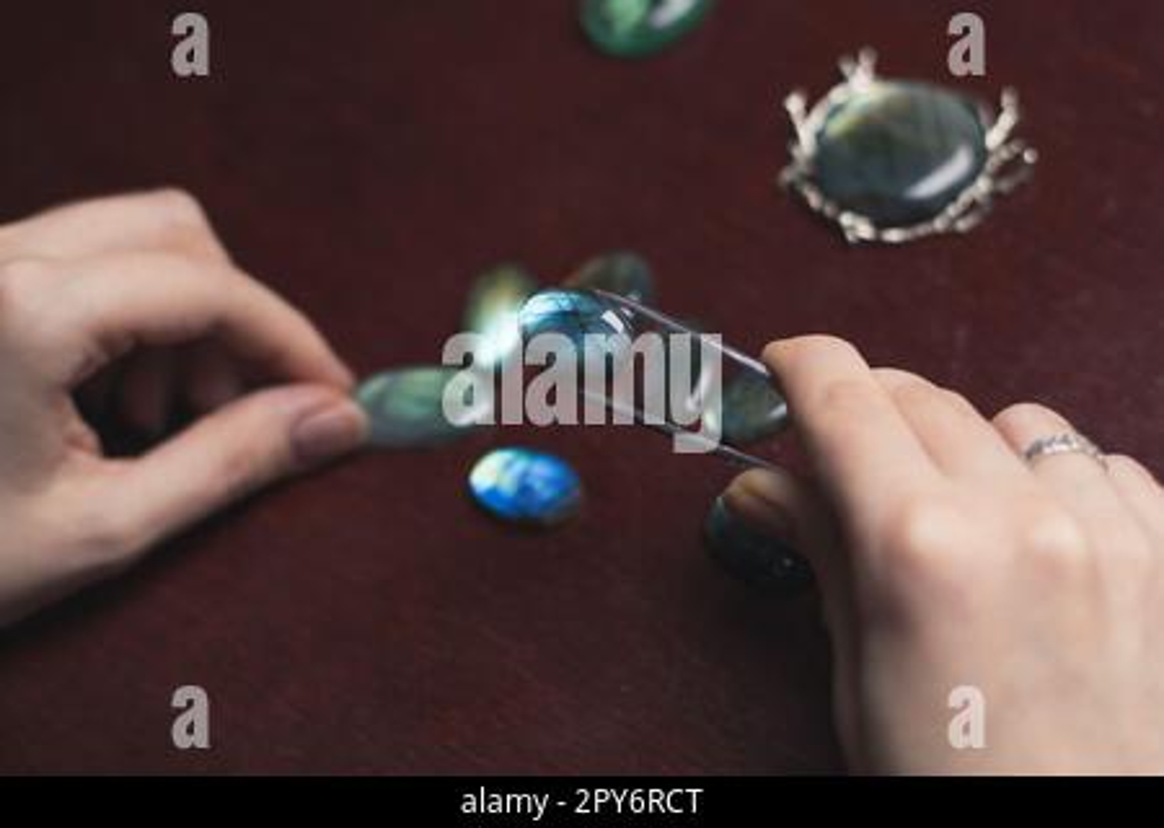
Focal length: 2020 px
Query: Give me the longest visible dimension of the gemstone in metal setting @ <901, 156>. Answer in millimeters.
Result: Around 54 mm long.
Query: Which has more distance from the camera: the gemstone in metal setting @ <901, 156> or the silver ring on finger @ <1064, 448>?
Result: the gemstone in metal setting
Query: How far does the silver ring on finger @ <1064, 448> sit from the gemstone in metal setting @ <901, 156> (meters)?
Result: I get 0.091 m.
